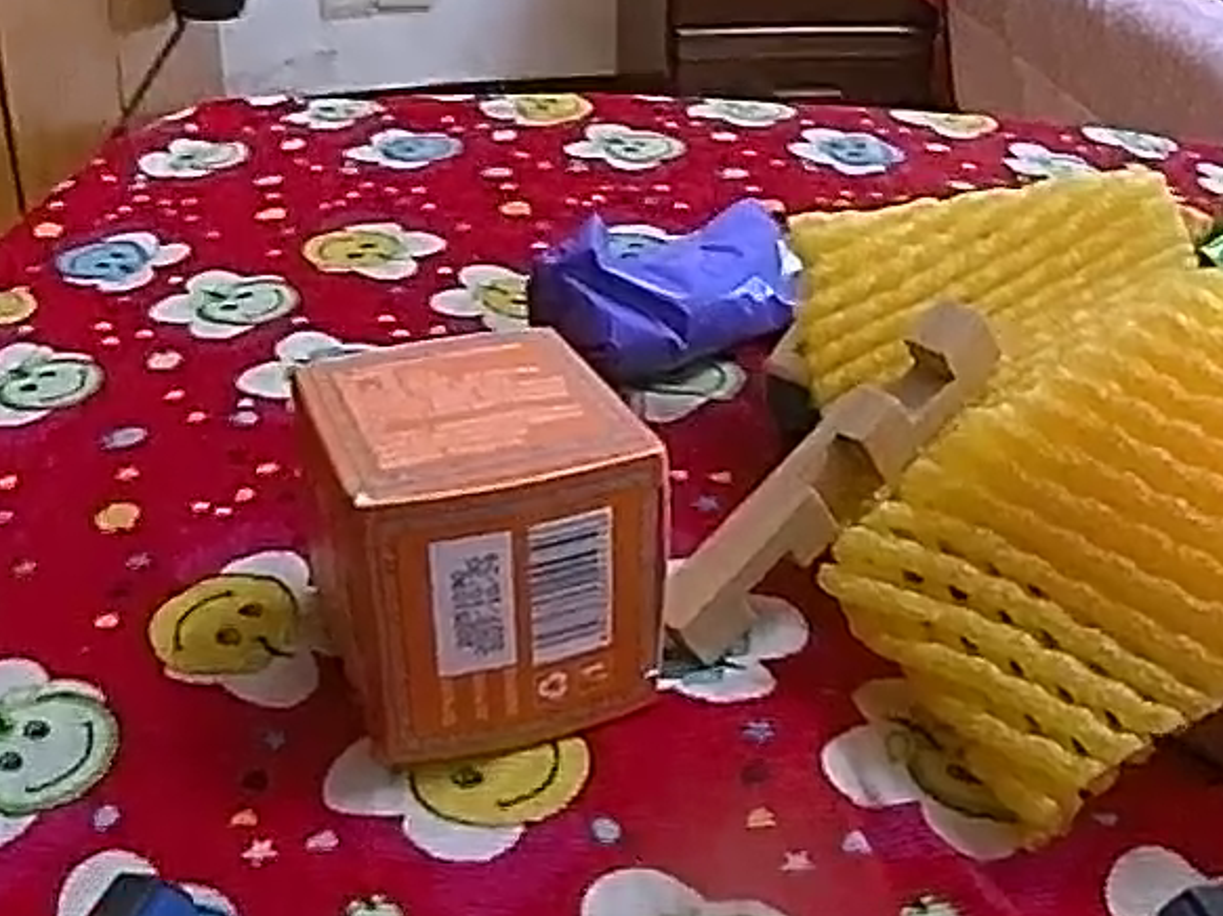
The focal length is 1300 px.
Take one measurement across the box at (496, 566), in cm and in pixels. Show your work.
Actual size ≈ 6.2 cm
Edge pixels: (462, 338), (524, 743)
Size in the image = sqrt((524 - 462)^2 + (743 - 338)^2) = 410 px
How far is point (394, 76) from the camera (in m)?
1.91
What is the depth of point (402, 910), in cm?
16.2
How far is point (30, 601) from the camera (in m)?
0.21
